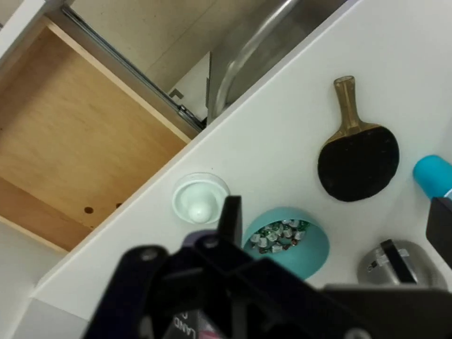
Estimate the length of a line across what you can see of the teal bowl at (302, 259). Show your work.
Real span ≈ 16.7 cm
Edges: (252, 222), (327, 256)
Apparent span = √((327 − 252)² + (256 − 222)²) = 82 px
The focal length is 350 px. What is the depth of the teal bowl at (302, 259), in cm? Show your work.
Distance = focal length × real span ÷ apparent span = 350 × 16.7 ÷ 82 = 71.3 cm
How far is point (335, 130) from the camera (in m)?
0.610
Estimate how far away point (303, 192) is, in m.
0.671
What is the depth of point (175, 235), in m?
0.684
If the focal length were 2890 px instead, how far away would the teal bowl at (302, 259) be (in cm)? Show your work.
Distance = focal length × real span ÷ apparent span = 2890 × 16.7 ÷ 82 = 588.6 cm
